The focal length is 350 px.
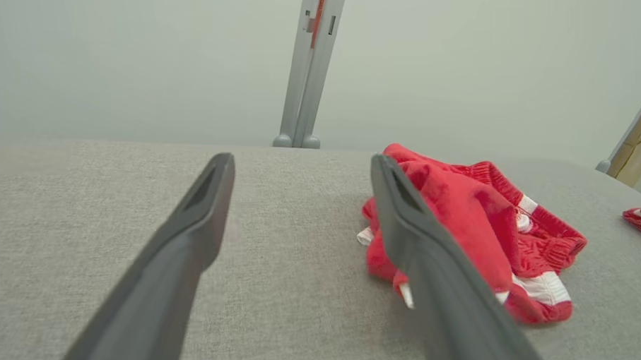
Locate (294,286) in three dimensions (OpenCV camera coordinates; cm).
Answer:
(-1.9, 7.5, 25.4)

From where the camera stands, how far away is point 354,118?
0.769 m

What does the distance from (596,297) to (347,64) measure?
535 mm

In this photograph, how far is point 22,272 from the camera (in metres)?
0.210

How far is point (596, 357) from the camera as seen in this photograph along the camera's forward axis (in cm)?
26.7

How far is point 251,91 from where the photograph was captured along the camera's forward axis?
66.9cm

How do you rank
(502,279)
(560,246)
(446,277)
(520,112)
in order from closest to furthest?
(446,277), (502,279), (560,246), (520,112)

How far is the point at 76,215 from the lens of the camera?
25.8 cm

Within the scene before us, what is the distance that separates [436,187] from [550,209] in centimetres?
29.5

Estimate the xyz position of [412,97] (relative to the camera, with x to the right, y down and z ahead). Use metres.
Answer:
(0.205, -0.187, 0.777)

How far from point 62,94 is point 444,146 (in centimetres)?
84.2

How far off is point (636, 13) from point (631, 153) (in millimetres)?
469

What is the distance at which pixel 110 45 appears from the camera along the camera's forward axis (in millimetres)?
549

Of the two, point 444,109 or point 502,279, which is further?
point 444,109

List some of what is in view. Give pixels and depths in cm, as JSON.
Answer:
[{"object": "pale wall", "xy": [52, 10], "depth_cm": 49.5}]

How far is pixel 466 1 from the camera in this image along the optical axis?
26.78 inches

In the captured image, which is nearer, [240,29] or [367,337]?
[367,337]

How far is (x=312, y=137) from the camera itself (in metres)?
0.771
